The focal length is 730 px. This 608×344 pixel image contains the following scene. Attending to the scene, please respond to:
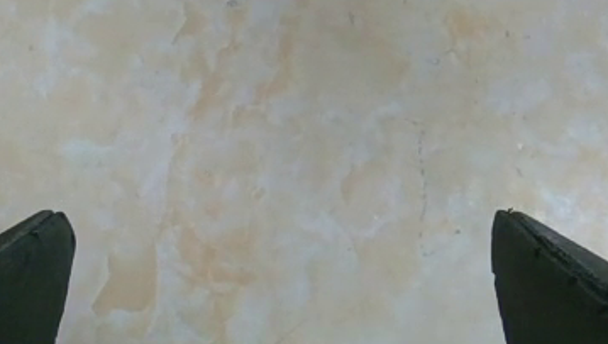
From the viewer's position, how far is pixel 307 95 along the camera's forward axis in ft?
1.316

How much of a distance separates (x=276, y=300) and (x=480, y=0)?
208mm

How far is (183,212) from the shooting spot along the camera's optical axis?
1.241 feet

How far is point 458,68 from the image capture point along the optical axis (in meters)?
0.411

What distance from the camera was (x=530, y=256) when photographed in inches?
5.07

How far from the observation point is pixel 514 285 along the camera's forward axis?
0.138m

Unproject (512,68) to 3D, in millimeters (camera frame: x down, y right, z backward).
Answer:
(-58, 117, -413)

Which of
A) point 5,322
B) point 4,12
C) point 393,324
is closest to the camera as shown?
point 5,322

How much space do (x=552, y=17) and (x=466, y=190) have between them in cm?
12.0

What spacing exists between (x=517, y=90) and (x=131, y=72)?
8.43 inches

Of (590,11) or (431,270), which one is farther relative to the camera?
(590,11)

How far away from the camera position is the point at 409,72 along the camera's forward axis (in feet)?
1.340

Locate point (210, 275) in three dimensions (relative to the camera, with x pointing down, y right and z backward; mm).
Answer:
(51, -47, -369)

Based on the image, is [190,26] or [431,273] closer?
[431,273]

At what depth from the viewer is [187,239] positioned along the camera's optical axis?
1.228 ft

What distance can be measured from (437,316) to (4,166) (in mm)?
237

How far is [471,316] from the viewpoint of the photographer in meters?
0.371

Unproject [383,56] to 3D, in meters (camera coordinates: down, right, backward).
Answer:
(-0.065, 0.044, -0.411)

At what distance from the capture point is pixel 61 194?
1.240 ft

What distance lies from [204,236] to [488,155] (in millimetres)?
157

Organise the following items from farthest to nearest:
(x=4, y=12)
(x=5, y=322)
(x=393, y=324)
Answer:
1. (x=4, y=12)
2. (x=393, y=324)
3. (x=5, y=322)

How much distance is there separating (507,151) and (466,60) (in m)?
0.057
